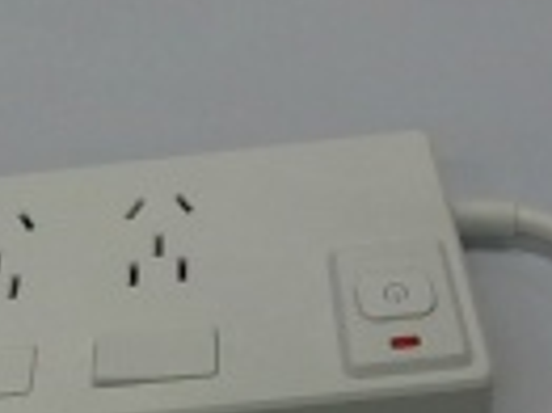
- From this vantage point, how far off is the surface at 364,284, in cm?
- Around 22.1 centimeters
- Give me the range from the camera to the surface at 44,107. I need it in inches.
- Around 12.8 inches
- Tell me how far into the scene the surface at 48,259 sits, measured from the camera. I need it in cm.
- Around 24.0 centimeters
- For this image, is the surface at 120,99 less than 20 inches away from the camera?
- Yep
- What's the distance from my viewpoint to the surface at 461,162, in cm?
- Around 28.5 centimeters
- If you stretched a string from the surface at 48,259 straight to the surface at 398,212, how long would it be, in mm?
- Around 92 millimeters
